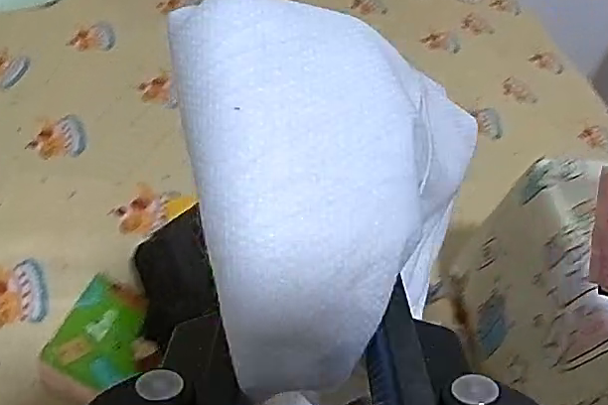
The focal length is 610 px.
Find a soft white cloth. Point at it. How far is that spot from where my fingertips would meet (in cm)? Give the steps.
Where the fingertips would meet: pixel (307, 272), depth ≈ 13.1 cm
Soft white cloth: pixel (328, 156), depth ≈ 9.3 cm
Forward = object depth - fingertip depth = 9.3 - 13.1 = -3.8 cm
Right of the fingertips ≈ 0.3 cm
Down from the fingertips ≈ -2.8 cm
Total distance = sqrt(forward^2 + right^2 + down^2) = sqrt((-3.8)^2 + 0.3^2 + (-2.8)^2) = 4.7 cm
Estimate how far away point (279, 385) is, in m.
0.082
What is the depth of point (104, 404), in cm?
7.3
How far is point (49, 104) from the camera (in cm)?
36.8
